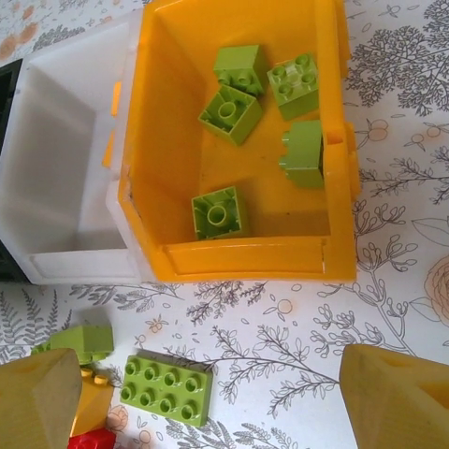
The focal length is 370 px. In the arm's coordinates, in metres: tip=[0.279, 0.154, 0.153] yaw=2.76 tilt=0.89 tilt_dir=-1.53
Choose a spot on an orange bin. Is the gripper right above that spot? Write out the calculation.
Orange bin: pixel (241, 260)
Where the gripper would land: (319, 358)
Gap right in the image ~ -0.028 m
Gap up in the image ~ 0.052 m
Image right, in the arm's axes = (cos(yaw), sin(yaw)) = (cos(2.76), sin(2.76)) = (-0.928, 0.372)
Image up, in the arm's axes = (-sin(yaw), cos(yaw)) = (-0.372, -0.928)
Move = gap right * image right + gap up * image up = -0.028 * (-0.928, 0.372) + 0.052 * (-0.372, -0.928) = (0.007, -0.059) m
Target = tip + move = (0.279, 0.154) + (0.007, -0.059) = (0.286, 0.095) m
Distance to move = sqrt(0.007**2 + (-0.059)**2) = 0.059 m
Lined up (within 0.02 m)? 0.059 >= 0.02, so no
